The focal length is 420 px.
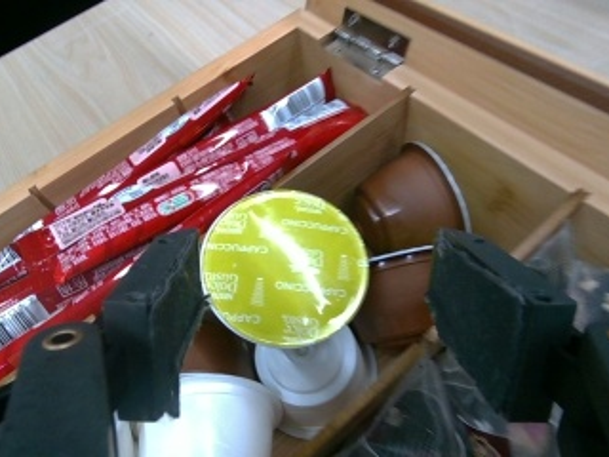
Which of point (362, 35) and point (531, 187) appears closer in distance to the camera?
point (531, 187)

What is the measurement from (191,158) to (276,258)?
2.40 inches

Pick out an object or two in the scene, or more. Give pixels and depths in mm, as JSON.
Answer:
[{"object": "yellow-topped capsule", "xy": [286, 267], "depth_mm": 129}]

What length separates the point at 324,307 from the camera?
0.125 meters

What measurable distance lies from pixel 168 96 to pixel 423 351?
14.6 centimetres

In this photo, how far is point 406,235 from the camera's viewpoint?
0.162m

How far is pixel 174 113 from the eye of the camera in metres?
0.178

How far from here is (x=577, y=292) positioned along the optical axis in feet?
0.440

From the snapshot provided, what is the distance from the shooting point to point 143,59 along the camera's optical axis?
32.2cm

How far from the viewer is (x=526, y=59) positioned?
143 millimetres

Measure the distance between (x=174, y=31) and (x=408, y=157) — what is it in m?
0.263

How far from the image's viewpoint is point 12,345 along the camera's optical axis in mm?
127

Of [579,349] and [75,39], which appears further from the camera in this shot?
[75,39]

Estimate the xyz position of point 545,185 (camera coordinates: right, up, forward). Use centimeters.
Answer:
(7.7, 1.4, 13.8)

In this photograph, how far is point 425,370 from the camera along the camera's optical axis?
0.381 feet

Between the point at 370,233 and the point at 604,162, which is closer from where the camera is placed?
the point at 604,162

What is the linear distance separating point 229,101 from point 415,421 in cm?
13.5

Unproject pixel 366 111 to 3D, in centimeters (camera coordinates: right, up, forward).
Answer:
(2.7, 5.2, 18.6)
